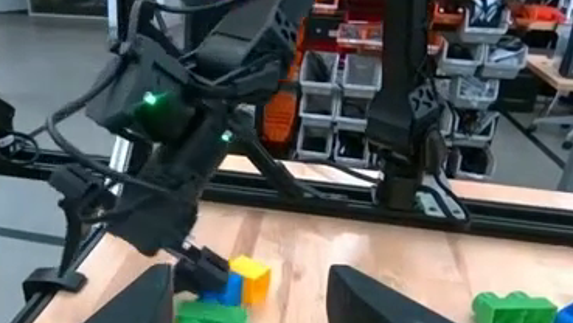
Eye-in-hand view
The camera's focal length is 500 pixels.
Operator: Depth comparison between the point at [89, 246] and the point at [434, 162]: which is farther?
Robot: point at [434, 162]
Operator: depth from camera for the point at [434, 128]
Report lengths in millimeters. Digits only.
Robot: 649
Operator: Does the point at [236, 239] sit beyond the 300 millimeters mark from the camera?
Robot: Yes
